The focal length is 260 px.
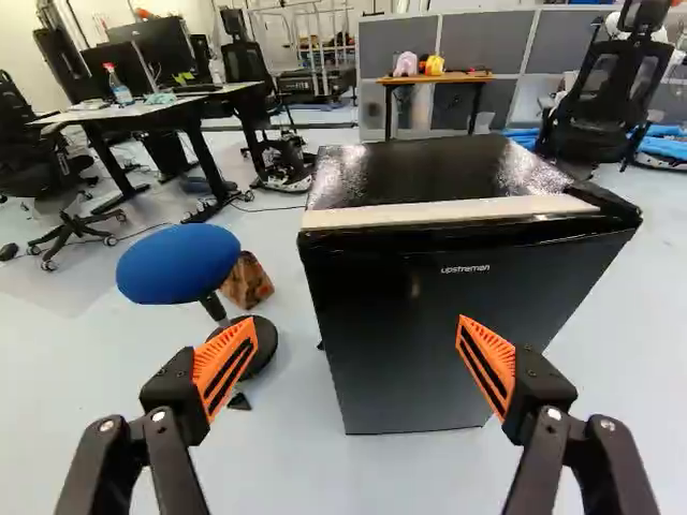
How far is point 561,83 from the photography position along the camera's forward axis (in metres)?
2.297

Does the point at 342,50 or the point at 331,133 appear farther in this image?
the point at 342,50

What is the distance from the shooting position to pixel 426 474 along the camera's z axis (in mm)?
742

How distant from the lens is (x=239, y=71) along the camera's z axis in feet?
6.558

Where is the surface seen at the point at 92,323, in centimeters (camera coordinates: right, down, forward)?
(-132.6, 28.1, 127.3)

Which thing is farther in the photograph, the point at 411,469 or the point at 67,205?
the point at 67,205

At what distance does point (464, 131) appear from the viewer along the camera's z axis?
2.789m

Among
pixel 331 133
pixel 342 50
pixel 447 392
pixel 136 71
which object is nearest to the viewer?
pixel 447 392

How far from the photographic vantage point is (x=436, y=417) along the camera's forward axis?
0.744 metres

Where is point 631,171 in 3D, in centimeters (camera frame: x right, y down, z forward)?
(244.0, -85.4, 217.6)

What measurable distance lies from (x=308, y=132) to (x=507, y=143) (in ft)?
12.029

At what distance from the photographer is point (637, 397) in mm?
842

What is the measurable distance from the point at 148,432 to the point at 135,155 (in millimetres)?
4729

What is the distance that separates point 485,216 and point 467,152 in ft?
0.834

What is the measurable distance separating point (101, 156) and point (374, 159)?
2720mm

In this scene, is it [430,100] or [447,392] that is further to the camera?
[430,100]

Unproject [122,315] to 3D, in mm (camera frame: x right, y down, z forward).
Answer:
(-1185, 245, 1297)

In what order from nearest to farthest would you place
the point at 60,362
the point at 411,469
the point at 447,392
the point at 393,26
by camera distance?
the point at 447,392 → the point at 411,469 → the point at 60,362 → the point at 393,26

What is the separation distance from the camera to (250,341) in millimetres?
177

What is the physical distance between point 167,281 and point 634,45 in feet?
6.922

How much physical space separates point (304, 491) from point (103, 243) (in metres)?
2.200

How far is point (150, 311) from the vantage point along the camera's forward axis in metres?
1.306

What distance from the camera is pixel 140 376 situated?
1.036 meters
